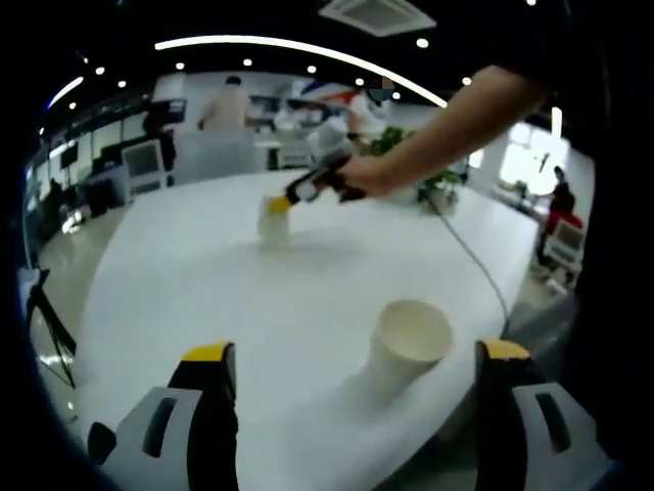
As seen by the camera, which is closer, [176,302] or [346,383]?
[346,383]

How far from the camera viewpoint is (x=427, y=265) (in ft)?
1.568

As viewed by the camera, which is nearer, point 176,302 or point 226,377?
point 226,377

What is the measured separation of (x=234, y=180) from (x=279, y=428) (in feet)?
3.329

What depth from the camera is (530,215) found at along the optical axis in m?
2.199

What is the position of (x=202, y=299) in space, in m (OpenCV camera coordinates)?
(-0.239, 0.076, 0.288)

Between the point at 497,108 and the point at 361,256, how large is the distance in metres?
0.384

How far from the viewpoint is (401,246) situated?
1.777ft

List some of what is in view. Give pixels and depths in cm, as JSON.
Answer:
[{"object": "paper cup", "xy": [407, 343], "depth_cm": 16.5}, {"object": "white table", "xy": [204, 297], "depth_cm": 29.2}]

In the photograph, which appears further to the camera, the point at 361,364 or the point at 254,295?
the point at 254,295

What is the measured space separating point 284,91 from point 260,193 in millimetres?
4971

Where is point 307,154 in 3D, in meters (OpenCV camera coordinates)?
(-0.593, -1.330, 2.747)

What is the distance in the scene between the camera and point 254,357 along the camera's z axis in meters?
0.230

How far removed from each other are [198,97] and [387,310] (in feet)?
16.932

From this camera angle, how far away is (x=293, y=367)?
0.230 meters

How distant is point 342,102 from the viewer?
4.989 metres

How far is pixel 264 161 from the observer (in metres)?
2.529

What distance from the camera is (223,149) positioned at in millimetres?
891
